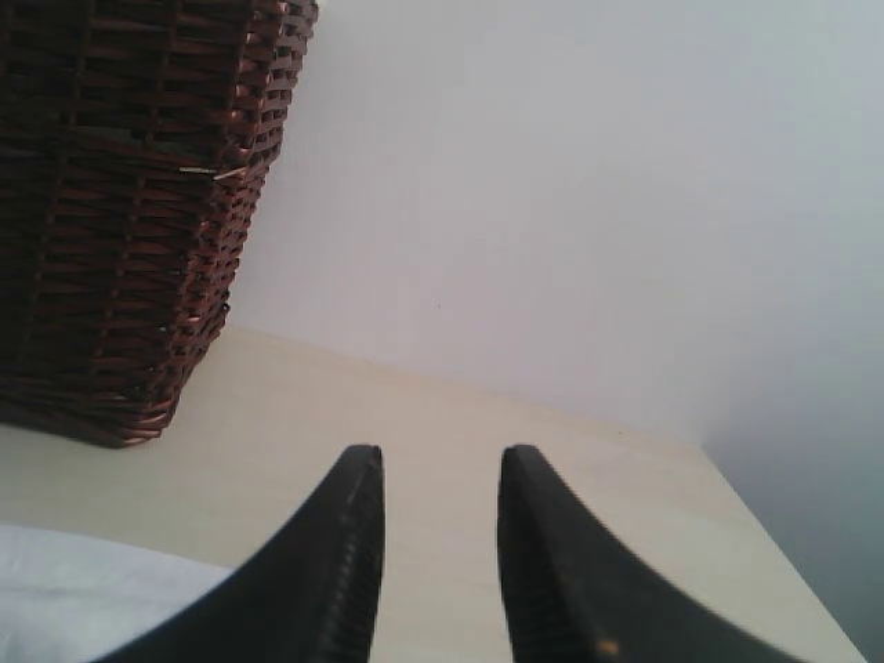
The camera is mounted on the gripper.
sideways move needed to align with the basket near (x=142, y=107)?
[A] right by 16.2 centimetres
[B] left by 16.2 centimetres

B

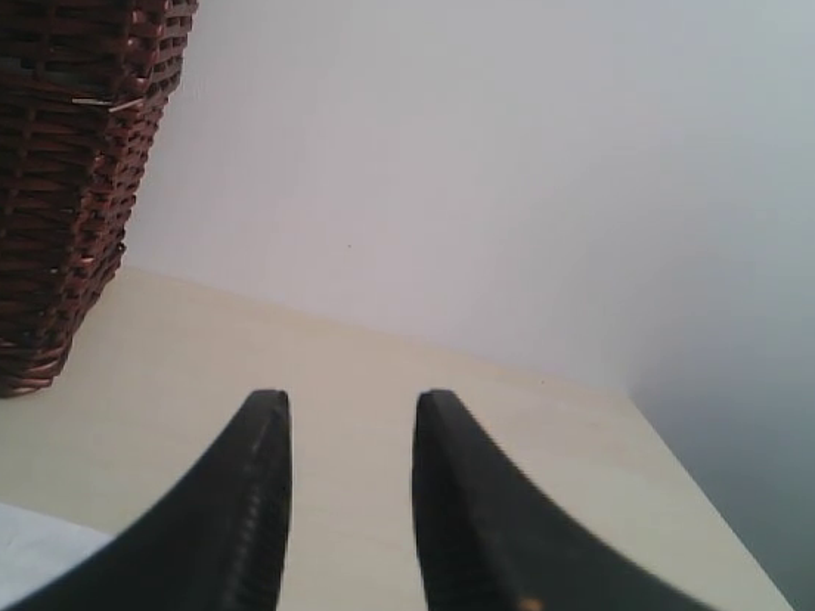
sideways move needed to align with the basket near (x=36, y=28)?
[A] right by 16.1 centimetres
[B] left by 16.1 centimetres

B

